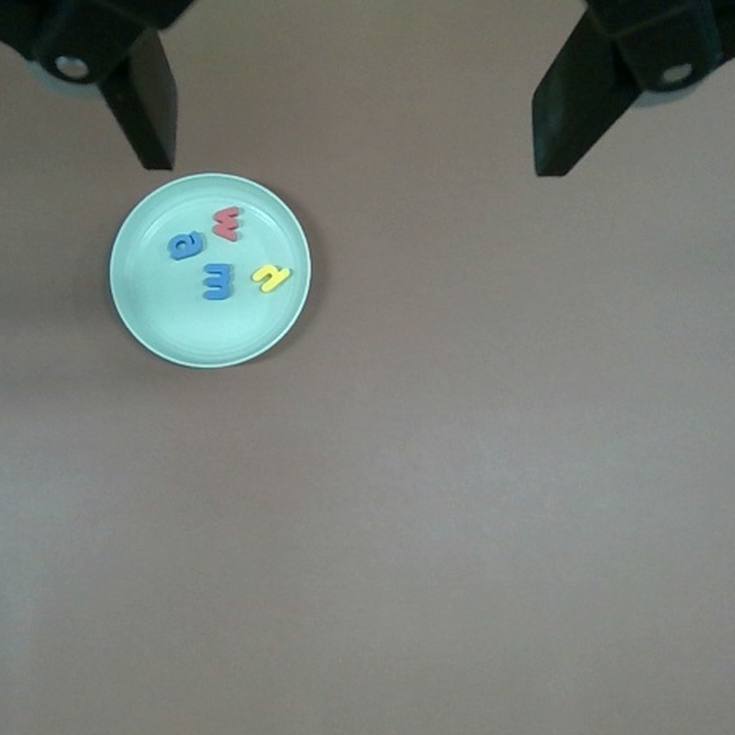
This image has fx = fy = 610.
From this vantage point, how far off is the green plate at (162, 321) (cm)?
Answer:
61.9cm.
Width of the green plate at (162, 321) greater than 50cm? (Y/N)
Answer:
N.
